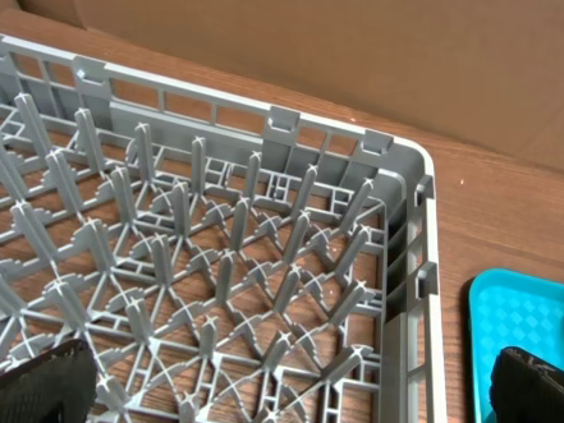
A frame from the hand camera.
The picture puts the spot at [276, 72] at a depth of 576 millimeters.
In terms of distance to the camera, between the spot at [422, 417] and the spot at [470, 284] the larger belongs to the spot at [470, 284].
From the lens, the spot at [86, 14] is about 592 millimeters away.
From the lens, the spot at [340, 192] is about 468 millimeters away.
